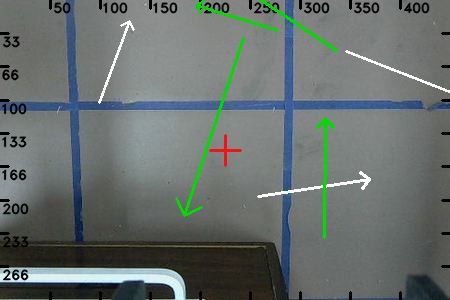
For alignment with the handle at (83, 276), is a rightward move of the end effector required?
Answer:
No.
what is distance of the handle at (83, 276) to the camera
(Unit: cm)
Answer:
Maybe 35.0 centimetres.
